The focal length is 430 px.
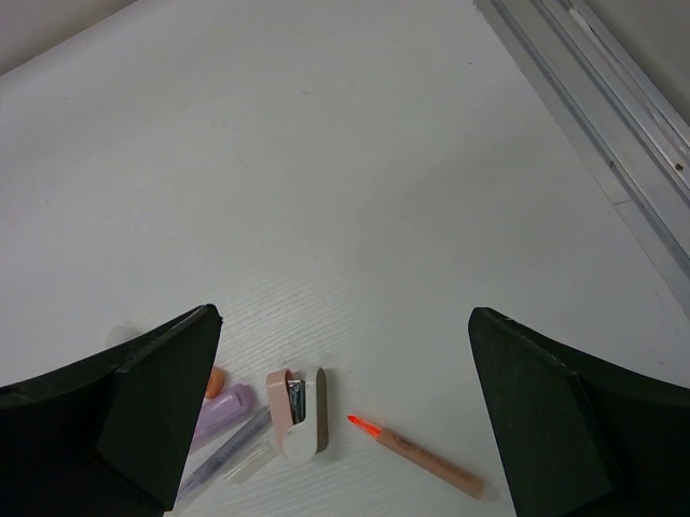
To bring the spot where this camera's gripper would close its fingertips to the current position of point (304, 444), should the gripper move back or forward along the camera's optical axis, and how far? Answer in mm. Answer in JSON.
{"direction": "forward", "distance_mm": 142}

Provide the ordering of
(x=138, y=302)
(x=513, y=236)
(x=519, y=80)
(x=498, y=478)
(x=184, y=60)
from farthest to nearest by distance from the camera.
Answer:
1. (x=184, y=60)
2. (x=138, y=302)
3. (x=519, y=80)
4. (x=513, y=236)
5. (x=498, y=478)

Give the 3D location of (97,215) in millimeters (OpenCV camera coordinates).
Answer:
(-247, -42, 427)

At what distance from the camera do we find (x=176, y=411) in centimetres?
11.5

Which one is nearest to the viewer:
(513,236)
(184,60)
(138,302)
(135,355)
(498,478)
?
(135,355)

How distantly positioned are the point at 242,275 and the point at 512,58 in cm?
30.1

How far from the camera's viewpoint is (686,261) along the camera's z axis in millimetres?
299

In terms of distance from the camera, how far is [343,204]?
0.363m

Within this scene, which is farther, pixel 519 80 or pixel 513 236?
pixel 519 80

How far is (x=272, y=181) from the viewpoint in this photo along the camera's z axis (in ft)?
1.268

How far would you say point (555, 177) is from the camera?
325 millimetres

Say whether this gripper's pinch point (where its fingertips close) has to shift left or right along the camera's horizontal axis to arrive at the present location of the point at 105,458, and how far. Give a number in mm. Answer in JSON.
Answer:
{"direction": "left", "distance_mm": 46}

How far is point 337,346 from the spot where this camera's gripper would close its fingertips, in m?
0.187

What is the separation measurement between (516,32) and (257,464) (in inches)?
16.72

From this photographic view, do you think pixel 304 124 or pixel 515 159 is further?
pixel 304 124

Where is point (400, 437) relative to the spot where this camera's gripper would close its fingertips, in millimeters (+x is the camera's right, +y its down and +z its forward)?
(41, 106, 146)

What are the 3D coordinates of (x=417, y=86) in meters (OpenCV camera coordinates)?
(0.068, -0.152, 0.377)

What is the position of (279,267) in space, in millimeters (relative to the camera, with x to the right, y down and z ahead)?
(-52, 9, 361)

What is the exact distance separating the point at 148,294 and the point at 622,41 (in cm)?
48.3

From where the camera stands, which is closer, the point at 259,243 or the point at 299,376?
the point at 299,376

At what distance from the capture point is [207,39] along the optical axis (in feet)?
1.507

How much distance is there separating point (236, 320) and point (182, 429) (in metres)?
0.242

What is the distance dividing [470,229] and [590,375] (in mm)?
256

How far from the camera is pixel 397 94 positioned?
380 millimetres

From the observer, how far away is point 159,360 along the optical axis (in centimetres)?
10.4

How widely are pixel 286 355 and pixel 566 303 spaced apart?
0.212 m

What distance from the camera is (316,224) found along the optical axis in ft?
1.192
